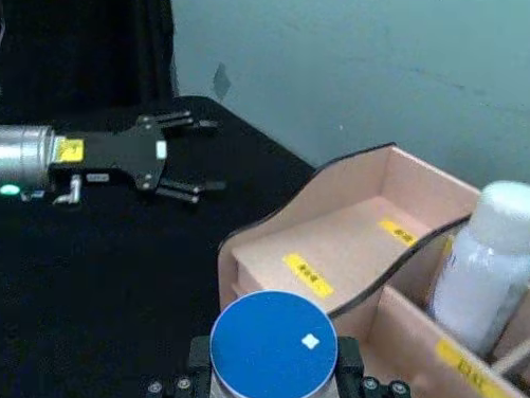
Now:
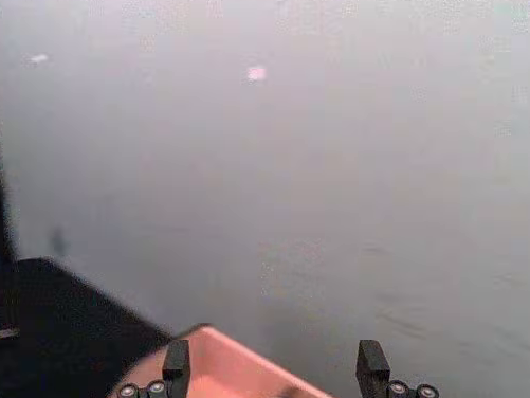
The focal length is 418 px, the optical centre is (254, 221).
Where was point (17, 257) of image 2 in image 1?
[175, 96]
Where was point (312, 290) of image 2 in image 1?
[515, 126]
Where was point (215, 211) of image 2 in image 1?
[412, 35]
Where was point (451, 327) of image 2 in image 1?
out of view
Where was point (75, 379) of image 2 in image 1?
[242, 193]
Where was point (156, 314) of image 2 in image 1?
[313, 153]
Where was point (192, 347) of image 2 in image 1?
[376, 163]
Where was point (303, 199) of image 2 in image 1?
out of view
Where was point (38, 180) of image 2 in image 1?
[208, 12]
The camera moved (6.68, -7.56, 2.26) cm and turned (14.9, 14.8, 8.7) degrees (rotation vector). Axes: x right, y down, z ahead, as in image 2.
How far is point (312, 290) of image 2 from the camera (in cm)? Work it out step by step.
Match in image 1: (515, 126)
Lens distortion: small
With the camera's turn undone = (515, 126) rotated by (-14.9, -14.8, -8.7) degrees = (371, 215)
Disparity in y = 215 - 290 = -75 px
Pixels from centre = 215 - 221 = -6 px
Depth = (focal length * move down - pixels from centre * move ahead) / disparity = (418 * (-7.56) - (-6) * 2.26) / (-75) = (-3160.08 - (-13.56)) / (-75) = -3146.52 / (-75) = 42.0 cm
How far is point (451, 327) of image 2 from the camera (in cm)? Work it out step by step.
Match in image 1: out of view, so can't triangulate
Depth by eye ~ 33.0 cm
